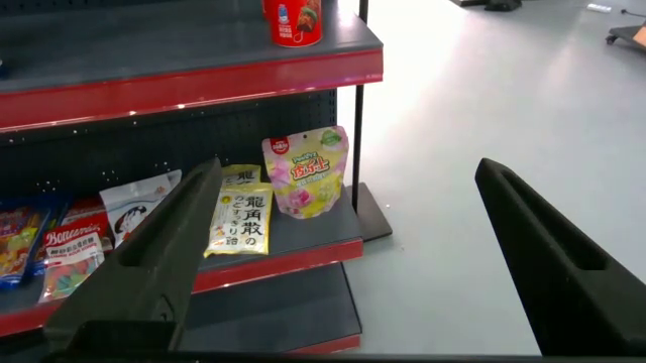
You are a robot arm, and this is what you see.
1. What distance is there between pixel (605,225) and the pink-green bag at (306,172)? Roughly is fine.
150 cm
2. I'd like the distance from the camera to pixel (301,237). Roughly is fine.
72 cm
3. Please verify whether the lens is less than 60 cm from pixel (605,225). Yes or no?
no
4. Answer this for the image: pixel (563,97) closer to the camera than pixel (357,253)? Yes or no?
no
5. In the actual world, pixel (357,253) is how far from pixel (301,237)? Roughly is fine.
13 cm
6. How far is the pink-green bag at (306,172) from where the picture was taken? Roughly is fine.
69 cm
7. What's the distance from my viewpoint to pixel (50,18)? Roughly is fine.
54 cm
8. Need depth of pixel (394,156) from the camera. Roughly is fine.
175 cm
